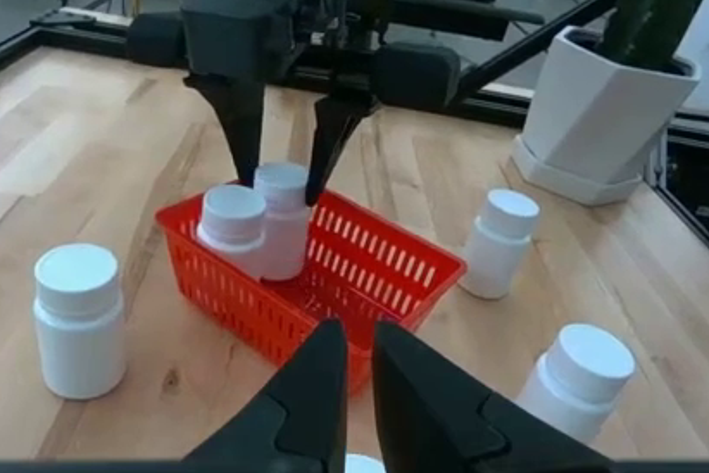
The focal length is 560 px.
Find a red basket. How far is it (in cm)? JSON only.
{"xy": [376, 277], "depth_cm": 36.0}
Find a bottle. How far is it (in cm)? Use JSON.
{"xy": [81, 302], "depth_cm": 24.2}
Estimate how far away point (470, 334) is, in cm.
36.7
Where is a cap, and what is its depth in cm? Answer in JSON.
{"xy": [590, 361], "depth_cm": 25.6}
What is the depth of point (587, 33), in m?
0.568
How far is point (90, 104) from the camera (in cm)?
55.9
